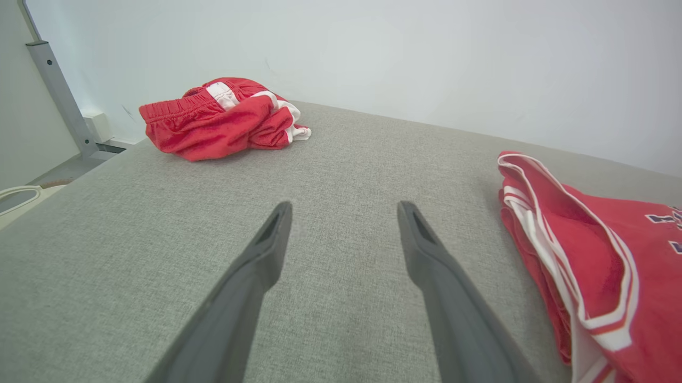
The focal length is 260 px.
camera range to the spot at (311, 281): 18.5 centimeters
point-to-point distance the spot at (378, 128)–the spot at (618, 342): 33.0 centimeters
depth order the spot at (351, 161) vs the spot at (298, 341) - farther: the spot at (351, 161)
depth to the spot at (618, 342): 12.7 centimeters
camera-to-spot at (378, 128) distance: 38.5 centimeters
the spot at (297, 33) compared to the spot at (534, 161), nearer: the spot at (534, 161)
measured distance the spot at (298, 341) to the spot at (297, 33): 59.4 centimeters
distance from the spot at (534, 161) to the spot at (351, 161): 17.5 centimeters
